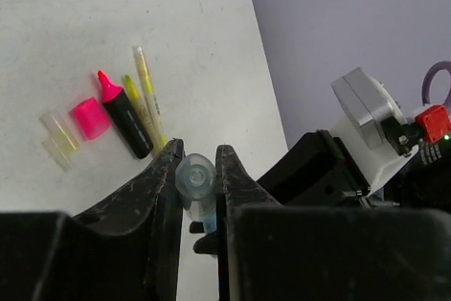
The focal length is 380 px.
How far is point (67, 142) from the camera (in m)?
0.317
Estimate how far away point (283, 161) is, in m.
0.292
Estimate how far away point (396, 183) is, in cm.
30.3
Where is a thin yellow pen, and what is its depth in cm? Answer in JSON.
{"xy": [140, 58], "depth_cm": 40.9}
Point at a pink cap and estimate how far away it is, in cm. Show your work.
Location: (89, 115)
Edge pixels: (81, 103), (101, 135)
Size in the image = √((101 - 81)² + (135 - 103)²) = 38 px
True size ≈ 3.3 cm
Distance = focal length × true size / size in the image = 380 × 3.3 / 38 = 33.0 cm
